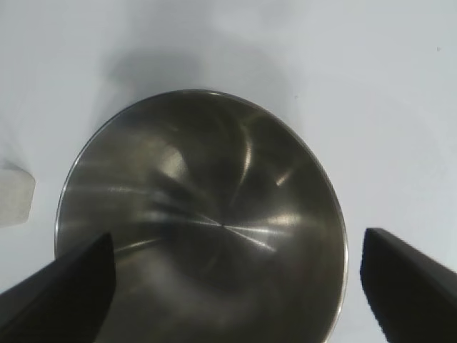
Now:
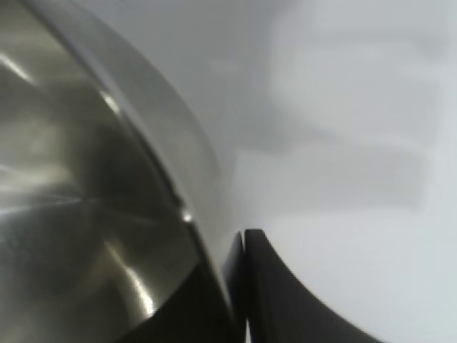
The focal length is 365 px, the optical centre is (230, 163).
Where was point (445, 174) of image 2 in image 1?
[380, 209]
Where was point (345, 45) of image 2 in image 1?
[325, 137]
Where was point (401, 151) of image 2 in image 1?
[357, 196]
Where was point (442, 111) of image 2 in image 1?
[377, 174]
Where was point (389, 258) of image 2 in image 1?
[353, 260]
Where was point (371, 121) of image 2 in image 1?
[340, 179]
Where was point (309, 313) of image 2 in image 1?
on the gripper
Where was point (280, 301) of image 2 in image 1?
on the gripper
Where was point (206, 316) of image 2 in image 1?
on the gripper
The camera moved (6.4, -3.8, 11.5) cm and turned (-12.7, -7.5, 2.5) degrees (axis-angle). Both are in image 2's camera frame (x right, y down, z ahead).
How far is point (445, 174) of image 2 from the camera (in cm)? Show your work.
Same point in image 1: (380, 209)
Lens distortion: small
Corrected for the turn = (380, 209) rotated by (12.7, 7.5, -2.5) degrees = (439, 120)
Shift in y = 120 − 174 = -54 px
Pixels from centre = 120 − 163 = -43 px
Depth = (focal length × move down − pixels from centre × move ahead) / shift = (365 × (-3.8) − (-43) × 11.5) / (-54) = (-1387 − (-494.5)) / (-54) = -892.5 / (-54) = 16.5 cm
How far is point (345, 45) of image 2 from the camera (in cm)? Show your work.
Same point in image 1: (325, 137)
Lens distortion: small
Corrected for the turn = (325, 137) rotated by (12.7, 7.5, -2.5) degrees = (381, 44)
Shift in x = 381 − 345 = 36 px
Pixels from centre = 381 − 230 = 151 px
Depth = (focal length × move right − pixels from centre × move ahead) / shift = (365 × 6.4 − 151 × 11.5) / 36 = (2336 − 1736.5) / 36 = 599.5 / 36 = 16.7 cm
